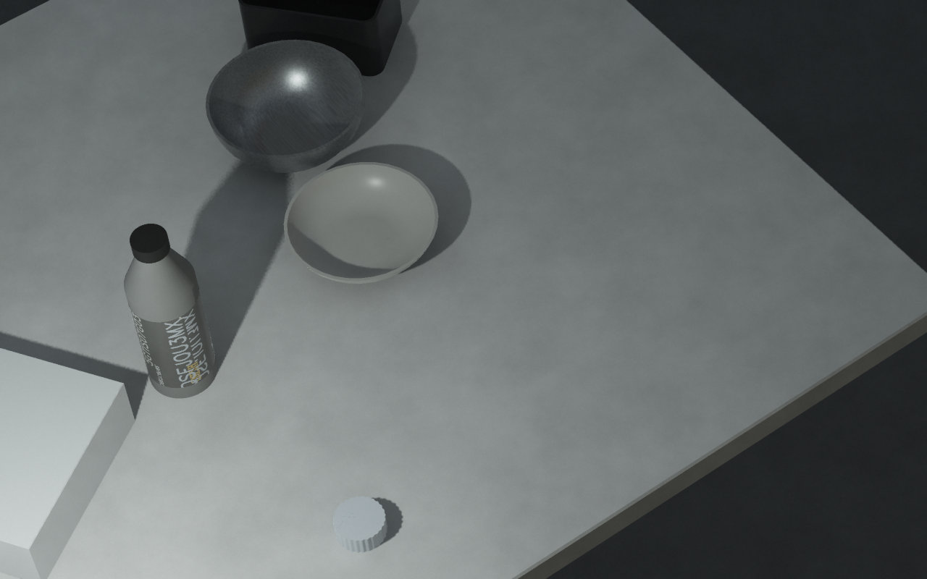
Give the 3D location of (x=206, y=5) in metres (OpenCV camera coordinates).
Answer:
(-0.246, -0.272, 2.247)

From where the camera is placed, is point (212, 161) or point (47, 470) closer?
point (47, 470)

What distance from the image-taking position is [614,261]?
2021 millimetres

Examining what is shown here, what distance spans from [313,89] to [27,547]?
0.55 meters

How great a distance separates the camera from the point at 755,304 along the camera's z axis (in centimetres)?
198.3

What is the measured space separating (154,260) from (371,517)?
0.869ft

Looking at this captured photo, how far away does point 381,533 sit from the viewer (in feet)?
6.07

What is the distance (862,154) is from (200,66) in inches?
41.07

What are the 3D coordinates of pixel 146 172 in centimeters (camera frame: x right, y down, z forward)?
(-28.6, -10.6, 211.9)

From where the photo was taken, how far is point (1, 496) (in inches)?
72.57

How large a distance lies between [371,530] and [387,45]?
53.1 cm

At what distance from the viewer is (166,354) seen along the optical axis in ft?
6.27

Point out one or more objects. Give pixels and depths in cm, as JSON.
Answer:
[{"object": "bottle", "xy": [169, 315], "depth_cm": 187.3}, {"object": "cap", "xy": [360, 524], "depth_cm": 185.1}]

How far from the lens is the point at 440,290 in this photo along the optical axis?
2.01 metres

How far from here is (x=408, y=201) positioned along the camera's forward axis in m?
2.06

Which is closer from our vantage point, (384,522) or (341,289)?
(384,522)

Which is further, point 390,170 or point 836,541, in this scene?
point 836,541

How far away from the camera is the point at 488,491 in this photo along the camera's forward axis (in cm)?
188.4
